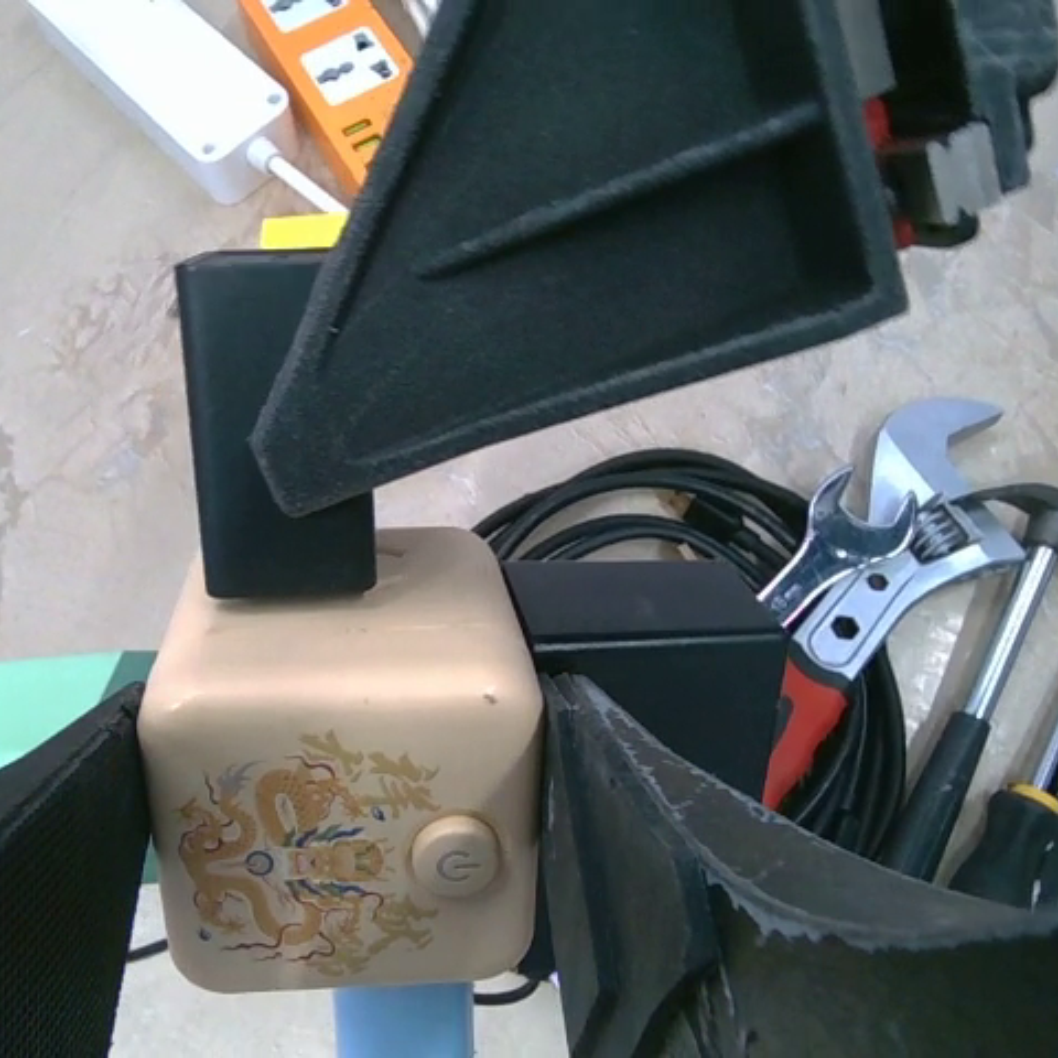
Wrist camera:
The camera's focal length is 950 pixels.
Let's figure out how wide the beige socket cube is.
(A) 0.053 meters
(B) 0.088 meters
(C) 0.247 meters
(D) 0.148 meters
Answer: A
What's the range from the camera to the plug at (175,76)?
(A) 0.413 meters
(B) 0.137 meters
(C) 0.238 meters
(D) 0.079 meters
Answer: A
